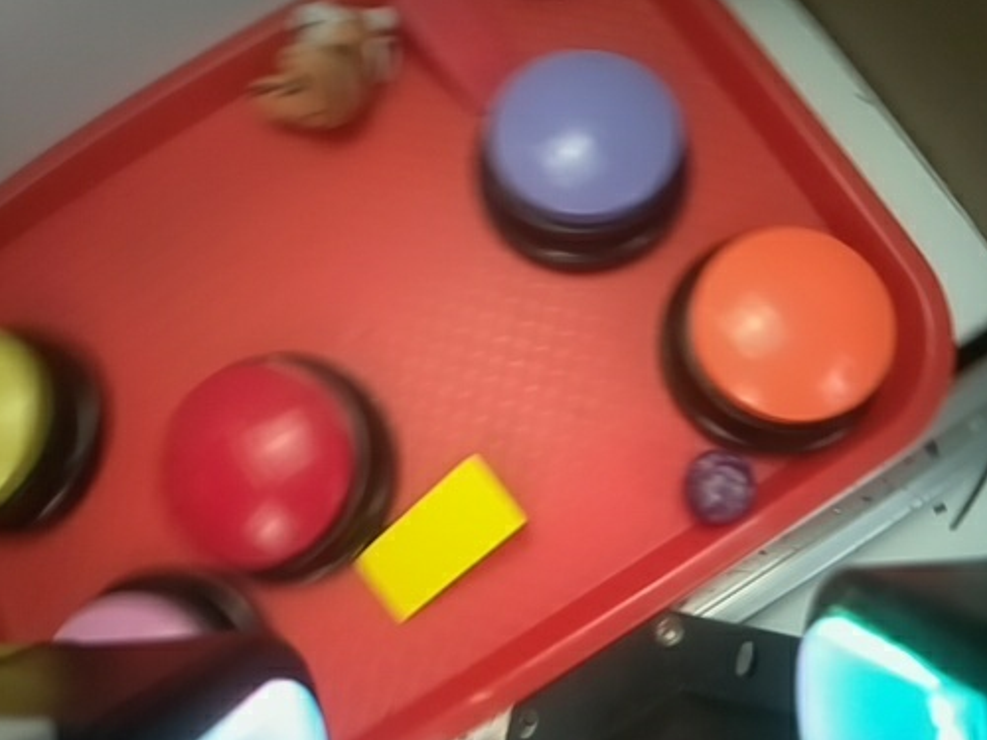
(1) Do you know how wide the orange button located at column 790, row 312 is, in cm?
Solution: 7.3
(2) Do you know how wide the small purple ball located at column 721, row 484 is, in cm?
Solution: 2.4
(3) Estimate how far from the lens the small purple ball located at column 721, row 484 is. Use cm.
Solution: 23.0
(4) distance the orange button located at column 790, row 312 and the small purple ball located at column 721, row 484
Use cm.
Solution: 6.4
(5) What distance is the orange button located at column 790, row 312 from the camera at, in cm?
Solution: 22.4
